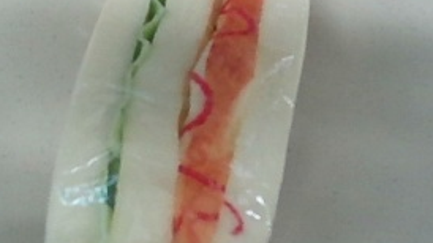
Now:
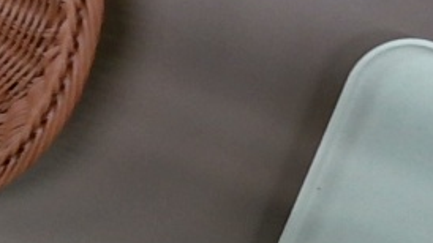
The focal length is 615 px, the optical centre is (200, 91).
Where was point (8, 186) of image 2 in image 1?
out of view
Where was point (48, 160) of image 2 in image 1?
out of view
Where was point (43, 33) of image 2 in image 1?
out of view
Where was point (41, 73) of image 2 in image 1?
out of view
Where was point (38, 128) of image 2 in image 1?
out of view
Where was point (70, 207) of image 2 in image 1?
out of view
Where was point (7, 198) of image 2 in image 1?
out of view
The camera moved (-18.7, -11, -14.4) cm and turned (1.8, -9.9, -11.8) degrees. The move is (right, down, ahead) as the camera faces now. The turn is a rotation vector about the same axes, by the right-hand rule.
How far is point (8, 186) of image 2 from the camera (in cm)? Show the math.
Same point in image 1: out of view, so can't triangulate
Depth by eye ≈ 40.9 cm
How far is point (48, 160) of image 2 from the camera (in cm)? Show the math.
Same point in image 1: out of view, so can't triangulate
Depth by eye ≈ 39.7 cm
